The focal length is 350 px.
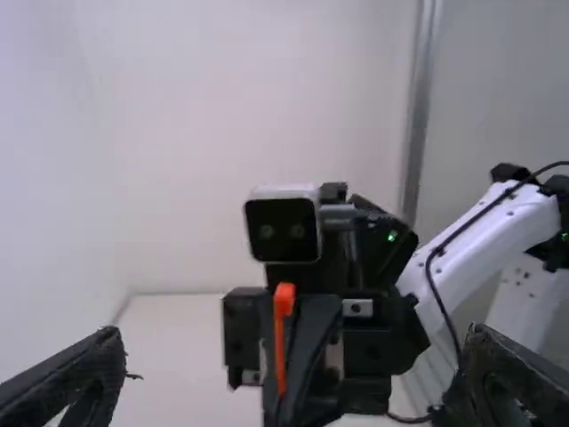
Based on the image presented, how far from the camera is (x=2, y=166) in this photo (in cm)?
56.7

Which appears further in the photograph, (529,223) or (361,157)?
(361,157)

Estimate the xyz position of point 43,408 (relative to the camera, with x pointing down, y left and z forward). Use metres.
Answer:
(0.036, 0.047, 0.065)

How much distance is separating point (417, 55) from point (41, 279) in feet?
3.006

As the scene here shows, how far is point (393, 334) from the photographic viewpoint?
207 millimetres

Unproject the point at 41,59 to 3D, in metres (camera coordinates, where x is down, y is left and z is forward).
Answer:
(-0.309, 0.492, 0.675)

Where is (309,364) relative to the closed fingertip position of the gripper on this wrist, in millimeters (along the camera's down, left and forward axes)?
(30, -7, 56)

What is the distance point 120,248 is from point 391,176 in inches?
30.47

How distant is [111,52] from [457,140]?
0.866 metres

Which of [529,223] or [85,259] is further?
[85,259]

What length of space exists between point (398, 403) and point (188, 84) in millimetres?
825

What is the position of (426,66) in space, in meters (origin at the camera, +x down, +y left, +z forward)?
(-0.348, -0.310, 0.797)

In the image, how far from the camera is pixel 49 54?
69.7cm

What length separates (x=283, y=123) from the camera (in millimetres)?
868

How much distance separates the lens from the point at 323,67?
0.825 meters

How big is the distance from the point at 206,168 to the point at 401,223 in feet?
2.322

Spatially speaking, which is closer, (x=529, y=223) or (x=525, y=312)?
(x=529, y=223)

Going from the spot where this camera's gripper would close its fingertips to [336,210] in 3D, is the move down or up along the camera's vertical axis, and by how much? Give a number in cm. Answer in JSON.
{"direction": "up", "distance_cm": 3.8}

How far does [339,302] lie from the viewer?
7.49 inches

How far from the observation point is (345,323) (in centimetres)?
21.5

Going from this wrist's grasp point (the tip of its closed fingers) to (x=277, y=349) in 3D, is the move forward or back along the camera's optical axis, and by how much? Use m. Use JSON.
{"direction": "forward", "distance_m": 0.054}

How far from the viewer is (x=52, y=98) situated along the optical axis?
705 millimetres

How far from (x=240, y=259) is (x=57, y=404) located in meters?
0.940

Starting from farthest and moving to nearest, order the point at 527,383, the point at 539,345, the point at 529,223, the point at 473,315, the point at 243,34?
1. the point at 473,315
2. the point at 243,34
3. the point at 539,345
4. the point at 529,223
5. the point at 527,383

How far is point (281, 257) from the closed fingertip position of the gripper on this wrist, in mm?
110

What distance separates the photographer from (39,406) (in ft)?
0.211

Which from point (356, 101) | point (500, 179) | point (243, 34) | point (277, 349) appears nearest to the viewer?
point (277, 349)
